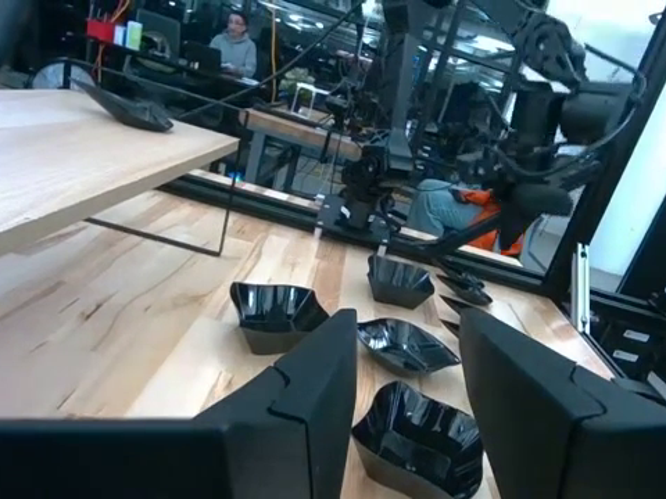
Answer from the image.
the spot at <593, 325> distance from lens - 0.740 metres
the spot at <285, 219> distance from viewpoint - 0.753 metres
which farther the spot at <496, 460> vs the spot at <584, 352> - the spot at <584, 352>
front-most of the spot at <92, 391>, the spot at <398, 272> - the spot at <92, 391>
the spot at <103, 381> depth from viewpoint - 0.335 metres
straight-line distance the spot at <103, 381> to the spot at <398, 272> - 0.364 metres
